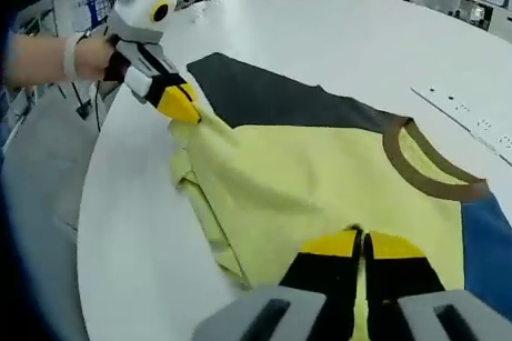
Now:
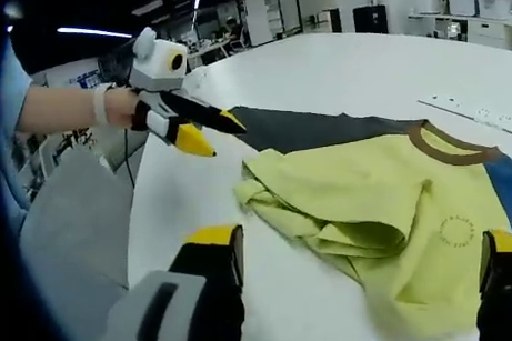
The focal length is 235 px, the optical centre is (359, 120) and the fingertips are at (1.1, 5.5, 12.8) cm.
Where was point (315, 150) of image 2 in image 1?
[270, 129]
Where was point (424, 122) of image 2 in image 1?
[408, 122]
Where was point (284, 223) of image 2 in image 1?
[206, 220]
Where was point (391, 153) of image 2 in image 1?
[354, 157]
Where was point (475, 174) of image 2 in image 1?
[447, 214]
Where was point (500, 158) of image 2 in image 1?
[484, 197]
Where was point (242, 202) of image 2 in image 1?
[175, 179]
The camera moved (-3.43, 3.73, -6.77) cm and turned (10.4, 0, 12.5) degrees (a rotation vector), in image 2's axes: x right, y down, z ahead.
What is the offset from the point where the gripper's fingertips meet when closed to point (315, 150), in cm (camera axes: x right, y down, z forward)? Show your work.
In image 1: (270, 129)
Lens distortion: small
With the camera's turn undone = (270, 129) rotated by (-10.4, 0, -12.5) degrees = (276, 192)
Parallax in y = 192 - 150 = 42 px
Pixels from centre = 192 - 120 = 72 px
Depth = (focal length × move down - pixels from centre × move ahead) / parallax = (235 × 3.73 - 72 × (-6.77)) / 42 = (876.55 - (-487.44)) / 42 = 1363.99 / 42 = 32.5 cm
Right of the camera ≈ -6.1 cm
Down from the camera ≈ 4.3 cm
Offset = (right, down, depth) - fingertips = (-6.1, 4.3, 32.5) - (1.1, 5.5, 12.8) = (-7.2, -1.2, 19.7) cm
Would closing now pinch that exact spot? no
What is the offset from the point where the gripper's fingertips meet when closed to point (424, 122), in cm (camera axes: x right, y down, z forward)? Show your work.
In image 1: (408, 122)
Lens distortion: small
With the camera's turn undone = (408, 122) rotated by (-10.4, 0, -12.5) degrees = (413, 154)
Parallax in y = 154 - 122 = 32 px
Pixels from centre = 154 - 120 = 34 px
Depth = (focal length × move down - pixels from centre × move ahead) / parallax = (235 × 3.73 - 34 × (-6.77)) / 32 = (876.55 - (-230.18)) / 32 = 1106.73 / 32 = 34.6 cm
Right of the camera ≈ 10.0 cm
Down from the camera ≈ 0.4 cm
Offset = (right, down, depth) - fingertips = (10.0, 0.4, 34.6) - (1.1, 5.5, 12.8) = (8.9, -5.1, 21.8) cm
Would closing now pinch that exact spot? no
